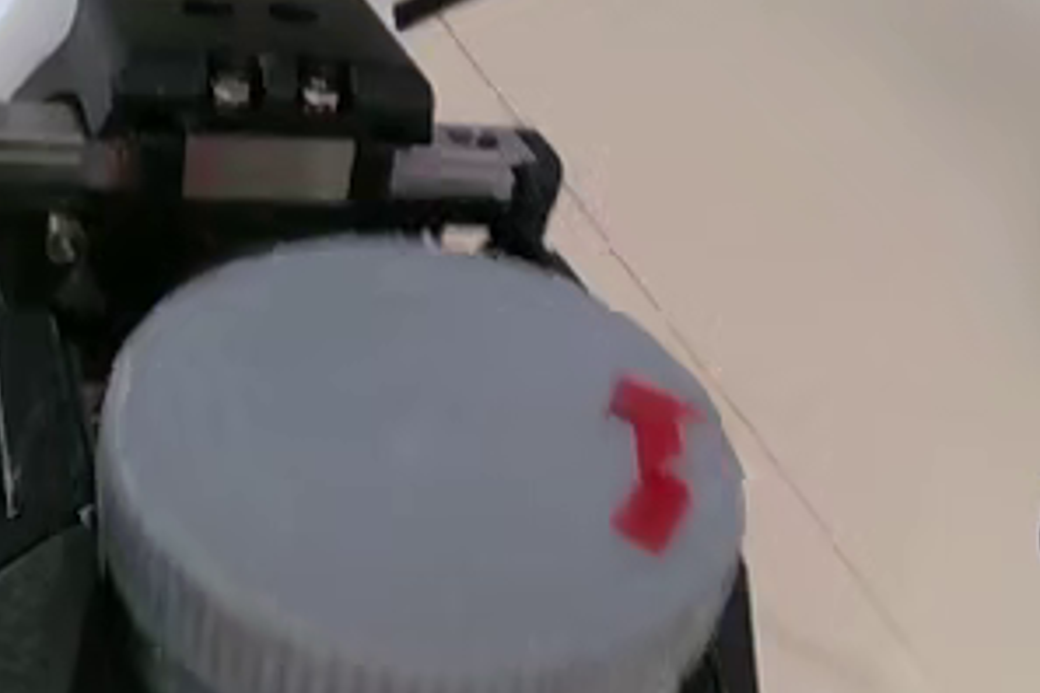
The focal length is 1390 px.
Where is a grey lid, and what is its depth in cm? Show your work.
Pixel: (369, 456)
Edge pixels: (103, 435), (735, 561)
Size in pixels = sqrt((735 - 103)^2 + (561 - 435)^2) = 644 px
True size ≈ 4.5 cm
Distance from the camera = focal length * true size / size in pixels = 1390 * 4.5 / 644 = 9.7 cm
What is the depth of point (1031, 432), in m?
0.459
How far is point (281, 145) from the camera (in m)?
0.146
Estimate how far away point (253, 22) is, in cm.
15.4
